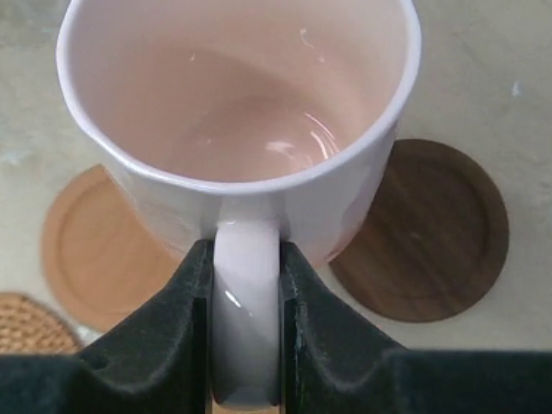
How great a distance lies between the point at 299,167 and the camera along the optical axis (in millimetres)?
198

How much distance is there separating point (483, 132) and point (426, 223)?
5.6 centimetres

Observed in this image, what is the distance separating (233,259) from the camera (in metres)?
0.122

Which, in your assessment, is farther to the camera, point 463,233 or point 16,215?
point 16,215

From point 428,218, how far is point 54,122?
8.07 inches

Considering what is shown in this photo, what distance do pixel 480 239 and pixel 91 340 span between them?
0.203 meters

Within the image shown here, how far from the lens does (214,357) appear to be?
4.44 inches

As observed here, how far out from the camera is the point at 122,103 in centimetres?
15.9

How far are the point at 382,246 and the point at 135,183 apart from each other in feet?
0.596

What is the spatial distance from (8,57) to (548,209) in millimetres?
300

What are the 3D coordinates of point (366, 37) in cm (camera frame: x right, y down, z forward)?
(2.5, -4.7, 15.8)

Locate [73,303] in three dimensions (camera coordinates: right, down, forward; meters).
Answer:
(-0.104, 0.050, 0.293)

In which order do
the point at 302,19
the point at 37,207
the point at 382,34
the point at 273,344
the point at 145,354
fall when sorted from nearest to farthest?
the point at 145,354, the point at 273,344, the point at 382,34, the point at 302,19, the point at 37,207

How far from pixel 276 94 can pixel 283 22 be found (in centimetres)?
2.9

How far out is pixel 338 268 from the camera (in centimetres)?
28.6

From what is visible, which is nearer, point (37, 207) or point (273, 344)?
point (273, 344)

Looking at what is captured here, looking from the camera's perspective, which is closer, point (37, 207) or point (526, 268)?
point (526, 268)

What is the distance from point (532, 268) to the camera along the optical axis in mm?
285

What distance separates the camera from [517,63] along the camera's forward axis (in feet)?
0.973

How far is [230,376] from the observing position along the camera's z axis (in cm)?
11.2

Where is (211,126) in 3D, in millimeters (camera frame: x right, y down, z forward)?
(-22, -28, 197)

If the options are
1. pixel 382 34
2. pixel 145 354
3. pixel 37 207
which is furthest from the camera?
pixel 37 207

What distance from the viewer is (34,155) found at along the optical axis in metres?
0.309
